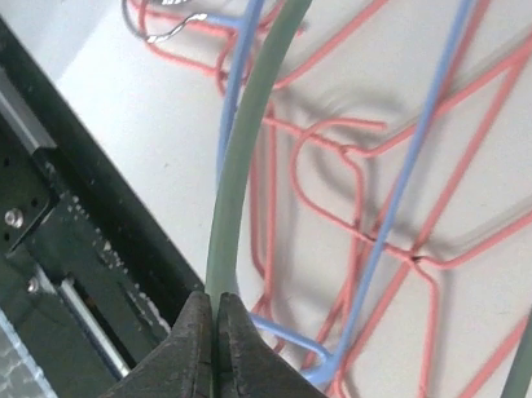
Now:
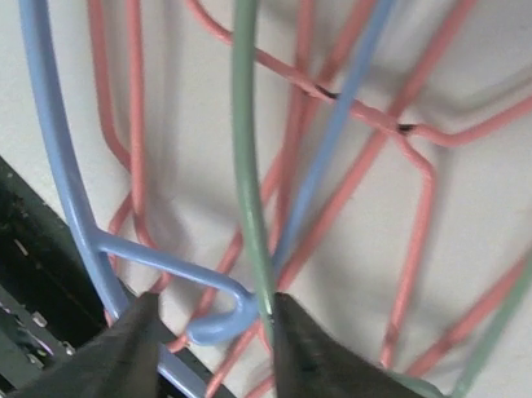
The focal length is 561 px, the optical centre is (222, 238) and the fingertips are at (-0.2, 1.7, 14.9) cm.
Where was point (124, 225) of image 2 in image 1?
[260, 308]
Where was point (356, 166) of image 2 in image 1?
[392, 281]
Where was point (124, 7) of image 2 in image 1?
[268, 193]
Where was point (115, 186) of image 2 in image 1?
[256, 288]
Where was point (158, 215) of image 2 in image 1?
[279, 301]
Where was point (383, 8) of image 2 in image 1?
[403, 194]
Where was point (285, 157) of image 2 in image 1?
[350, 278]
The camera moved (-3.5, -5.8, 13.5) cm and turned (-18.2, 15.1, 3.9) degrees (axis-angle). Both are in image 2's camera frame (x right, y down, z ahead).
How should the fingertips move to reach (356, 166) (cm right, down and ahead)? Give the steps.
In image 1: (392, 281)
Lens distortion: small
With the camera's turn undone = (392, 281) rotated by (18.2, -15.1, -3.9) degrees = (237, 95)
Disparity in x = 237 - 356 = -119 px
Pixels from centre = 237 - 222 = 15 px
Depth = (focal length * move right - pixels from centre * move ahead) / disparity = (561 * (-3.5) - 15 * 13.5) / (-119) = (-1963.5 - 202.5) / (-119) = -2166 / (-119) = 18.2 cm
Right of the camera = (x - centre x) * depth / focal length = (356 - 222) * 18.2 / 561 = 4.3 cm
Down from the camera = (y - centre y) * depth / focal length = (166 - 238) * 18.2 / 561 = -2.3 cm
Offset = (right, down, depth) - fingertips = (4.3, -2.3, 18.2) - (-0.2, 1.7, 14.9) = (4.5, -4.0, 3.3) cm
Between the fingers? no
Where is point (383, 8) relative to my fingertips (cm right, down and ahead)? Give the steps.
In image 1: (403, 194)
Lens distortion: small
With the camera's turn undone = (403, 194) rotated by (18.2, -15.1, -3.9) degrees = (246, 2)
Disparity in x = 246 - 383 = -137 px
Pixels from centre = 246 - 222 = 24 px
Depth = (focal length * move right - pixels from centre * move ahead) / disparity = (561 * (-3.5) - 24 * 13.5) / (-137) = (-1963.5 - 324) / (-137) = -2287.5 / (-137) = 16.7 cm
Right of the camera = (x - centre x) * depth / focal length = (383 - 222) * 16.7 / 561 = 4.8 cm
Down from the camera = (y - centre y) * depth / focal length = (8 - 238) * 16.7 / 561 = -6.8 cm
Offset = (right, down, depth) - fingertips = (4.8, -6.8, 16.7) - (-0.2, 1.7, 14.9) = (5.0, -8.5, 1.8) cm
Between the fingers? no
